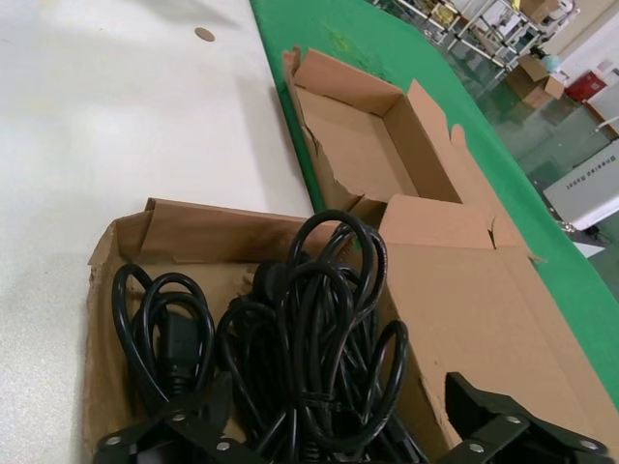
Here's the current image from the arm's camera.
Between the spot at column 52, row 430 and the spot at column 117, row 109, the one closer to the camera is the spot at column 52, row 430.
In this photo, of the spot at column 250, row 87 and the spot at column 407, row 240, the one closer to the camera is the spot at column 407, row 240.
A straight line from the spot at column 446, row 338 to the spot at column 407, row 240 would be 10 cm long.
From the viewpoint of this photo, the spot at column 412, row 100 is 58 cm away.
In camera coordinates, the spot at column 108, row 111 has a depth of 34 cm.
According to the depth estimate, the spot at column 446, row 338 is 32 cm from the camera.
